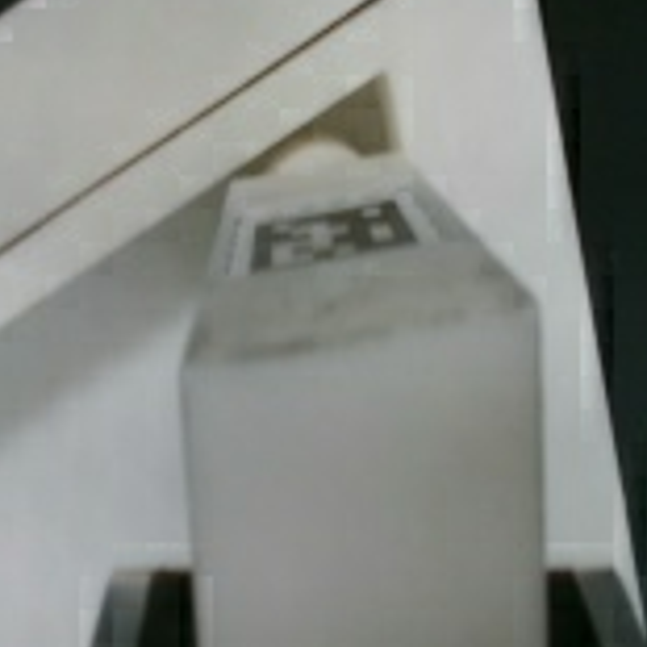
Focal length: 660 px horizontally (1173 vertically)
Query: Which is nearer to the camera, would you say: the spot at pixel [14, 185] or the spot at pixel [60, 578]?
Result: spot at pixel [14, 185]
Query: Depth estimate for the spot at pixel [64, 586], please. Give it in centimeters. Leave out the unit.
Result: 15.6
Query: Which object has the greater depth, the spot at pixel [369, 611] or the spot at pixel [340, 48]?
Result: spot at pixel [340, 48]
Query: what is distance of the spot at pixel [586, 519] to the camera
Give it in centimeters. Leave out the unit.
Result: 13.2
